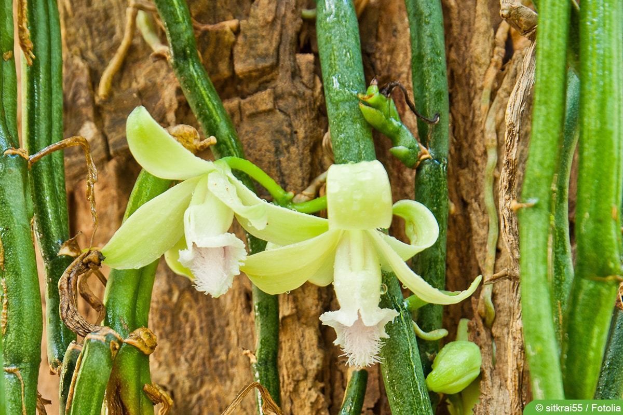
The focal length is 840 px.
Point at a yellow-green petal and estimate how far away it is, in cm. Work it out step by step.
Pixel: (415, 278)
Endpoints: (368, 232), (459, 302)
Size in the image = sqrt((459 - 368)**2 + (302 - 232)**2) = 115 px
Physical size ~ 2.7 cm
Distance from the camera = focal length * physical size / size in the image = 840 * 2.7 / 115 = 19.7 cm
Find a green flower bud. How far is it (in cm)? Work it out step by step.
Pixel: (455, 367)
Endpoints: (432, 390), (476, 345)
Size in the image = sqrt((476 - 432)**2 + (390 - 345)**2) = 63 px
Physical size ~ 1.8 cm
Distance from the camera = focal length * physical size / size in the image = 840 * 1.8 / 63 = 24.0 cm
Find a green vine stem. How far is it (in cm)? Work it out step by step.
Pixel: (563, 209)
Endpoints: (559, 343), (570, 71)
Size in the image = sqrt((570 - 559)**2 + (343 - 71)**2) = 272 px
Physical size ~ 6.8 cm
Distance from the camera = focal length * physical size / size in the image = 840 * 6.8 / 272 = 21.0 cm
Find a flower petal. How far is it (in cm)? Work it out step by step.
Pixel: (270, 213)
Endpoints: (210, 178), (312, 237)
Size in the image = sqrt((312 - 210)**2 + (237 - 178)**2) = 118 px
Physical size ~ 2.9 cm
Distance from the camera = focal length * physical size / size in the image = 840 * 2.9 / 118 = 20.6 cm
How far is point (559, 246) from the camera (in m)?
0.211
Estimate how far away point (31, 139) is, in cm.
24.0
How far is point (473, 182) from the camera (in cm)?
28.3
